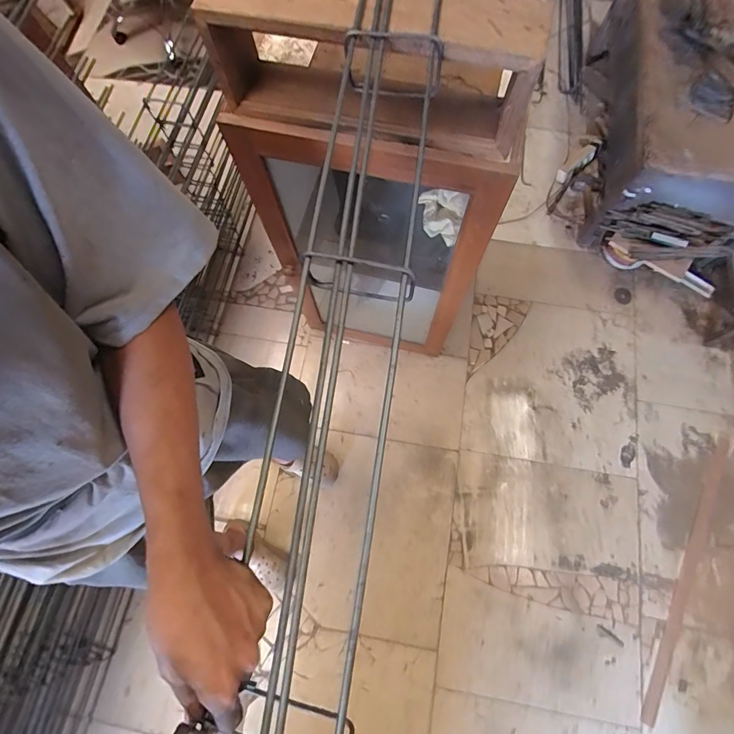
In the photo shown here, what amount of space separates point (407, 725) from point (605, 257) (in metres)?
1.766

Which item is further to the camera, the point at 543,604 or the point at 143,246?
the point at 543,604

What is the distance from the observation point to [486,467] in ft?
4.465

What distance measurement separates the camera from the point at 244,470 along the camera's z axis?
134.3cm

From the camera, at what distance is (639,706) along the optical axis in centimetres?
118.7

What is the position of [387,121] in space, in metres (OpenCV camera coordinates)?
(0.033, -0.390, 0.623)

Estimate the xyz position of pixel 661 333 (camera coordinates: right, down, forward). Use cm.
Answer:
(114.9, -13.0, 152.7)

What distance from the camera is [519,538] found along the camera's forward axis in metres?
1.298

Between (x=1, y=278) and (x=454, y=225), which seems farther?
(x=454, y=225)

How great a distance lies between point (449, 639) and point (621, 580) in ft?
1.940

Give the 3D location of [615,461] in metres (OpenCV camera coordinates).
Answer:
(0.870, 0.332, 1.371)

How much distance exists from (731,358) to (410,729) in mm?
1734

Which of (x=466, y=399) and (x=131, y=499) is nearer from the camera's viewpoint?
(x=131, y=499)

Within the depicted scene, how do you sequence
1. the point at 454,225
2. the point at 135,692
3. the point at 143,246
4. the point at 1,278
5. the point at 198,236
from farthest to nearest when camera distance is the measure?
1. the point at 135,692
2. the point at 454,225
3. the point at 198,236
4. the point at 143,246
5. the point at 1,278

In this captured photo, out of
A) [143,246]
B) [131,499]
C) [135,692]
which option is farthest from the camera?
[135,692]

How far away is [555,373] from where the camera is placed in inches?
57.58

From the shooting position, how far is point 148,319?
30.0 cm

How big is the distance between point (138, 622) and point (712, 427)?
2.126 m

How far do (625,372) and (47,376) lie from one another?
5.621ft

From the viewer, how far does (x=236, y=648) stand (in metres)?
0.281

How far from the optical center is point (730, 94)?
123.0 centimetres

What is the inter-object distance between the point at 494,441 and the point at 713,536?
2.508 feet

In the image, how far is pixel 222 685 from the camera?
26.6 cm
